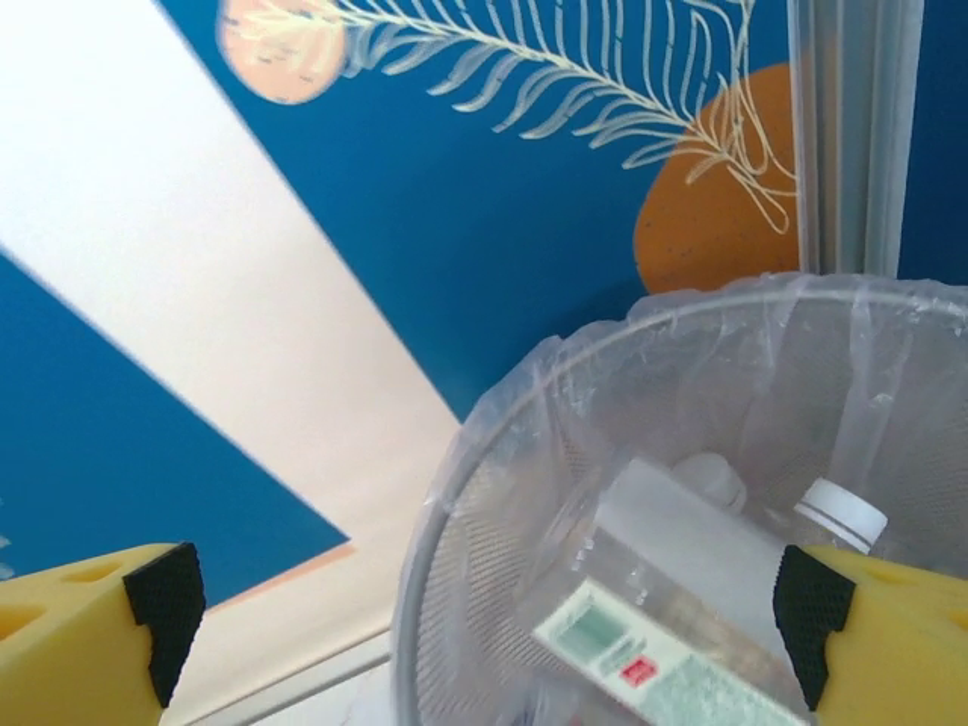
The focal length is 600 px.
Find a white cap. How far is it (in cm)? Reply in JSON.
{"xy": [841, 515], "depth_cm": 25.1}
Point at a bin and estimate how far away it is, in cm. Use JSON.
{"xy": [454, 515], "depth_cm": 24.9}
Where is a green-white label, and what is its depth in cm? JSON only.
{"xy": [636, 654], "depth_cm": 16.8}
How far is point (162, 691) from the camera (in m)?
0.085
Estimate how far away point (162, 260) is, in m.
0.284
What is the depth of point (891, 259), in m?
0.357
